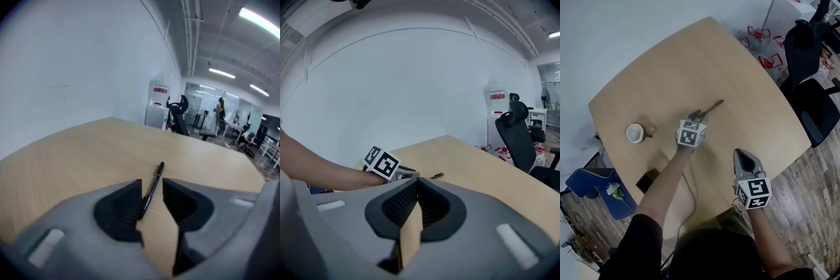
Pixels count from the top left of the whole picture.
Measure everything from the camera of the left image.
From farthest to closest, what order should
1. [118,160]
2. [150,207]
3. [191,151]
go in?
[191,151] → [118,160] → [150,207]

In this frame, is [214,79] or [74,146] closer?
[74,146]

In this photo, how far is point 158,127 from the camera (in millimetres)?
1174

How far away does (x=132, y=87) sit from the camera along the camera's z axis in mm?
758

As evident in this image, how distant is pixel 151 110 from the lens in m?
1.130

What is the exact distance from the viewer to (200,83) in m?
3.065

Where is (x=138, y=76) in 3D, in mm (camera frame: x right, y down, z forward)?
(-35, -683, 760)

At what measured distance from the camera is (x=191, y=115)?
3.892m

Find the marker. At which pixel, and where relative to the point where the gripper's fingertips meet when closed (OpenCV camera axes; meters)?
(157, 176), offset (0.018, 0.029, 0.068)

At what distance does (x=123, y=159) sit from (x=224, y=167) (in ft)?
1.181

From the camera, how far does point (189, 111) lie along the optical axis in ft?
12.759

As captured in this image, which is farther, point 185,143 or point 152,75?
point 152,75

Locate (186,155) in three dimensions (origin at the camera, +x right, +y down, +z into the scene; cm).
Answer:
(16.7, 5.8, 27.0)

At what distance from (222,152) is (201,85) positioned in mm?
4830

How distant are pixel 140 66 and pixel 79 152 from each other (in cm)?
98.5

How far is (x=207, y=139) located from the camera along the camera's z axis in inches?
90.75

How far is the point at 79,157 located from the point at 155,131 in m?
0.369

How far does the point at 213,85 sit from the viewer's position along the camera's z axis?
2763mm
